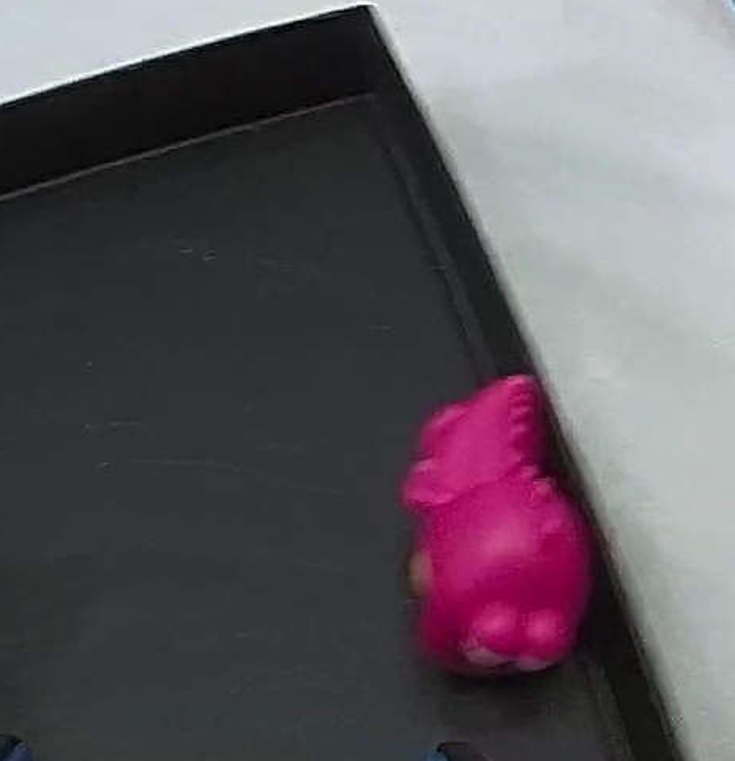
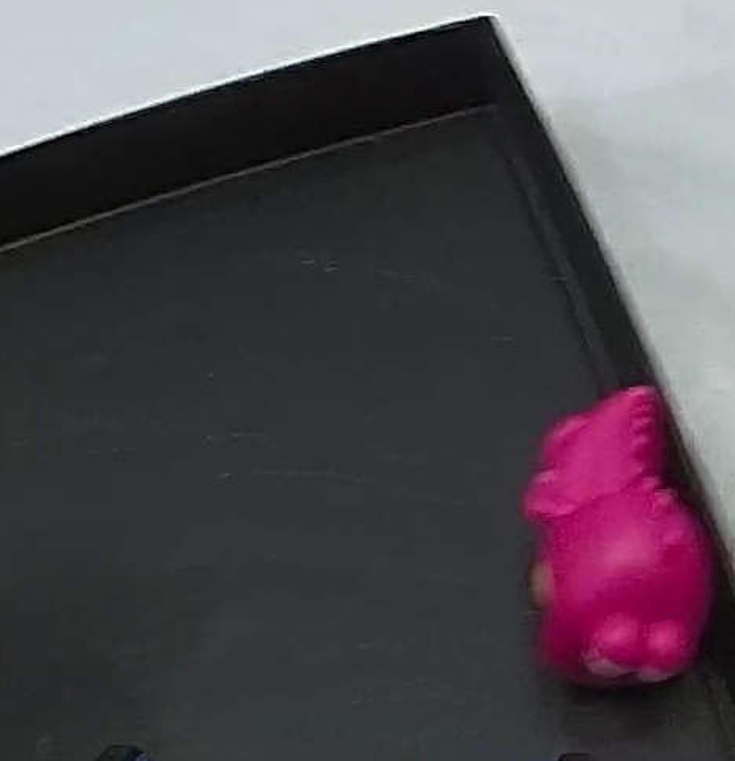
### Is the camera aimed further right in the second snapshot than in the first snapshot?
no

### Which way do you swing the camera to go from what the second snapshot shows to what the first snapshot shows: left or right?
right

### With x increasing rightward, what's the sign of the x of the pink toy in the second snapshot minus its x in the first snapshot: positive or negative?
positive

